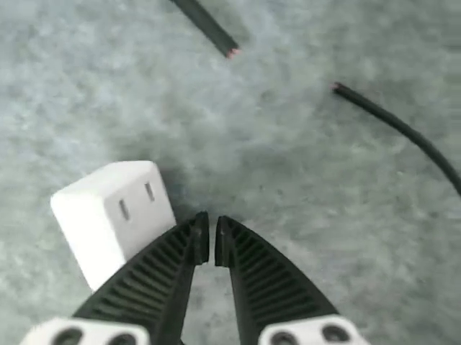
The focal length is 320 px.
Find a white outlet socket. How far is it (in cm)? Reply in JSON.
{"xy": [116, 215], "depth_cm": 9.5}
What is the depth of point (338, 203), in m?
0.125
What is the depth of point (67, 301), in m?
0.135
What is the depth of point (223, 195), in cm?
12.3
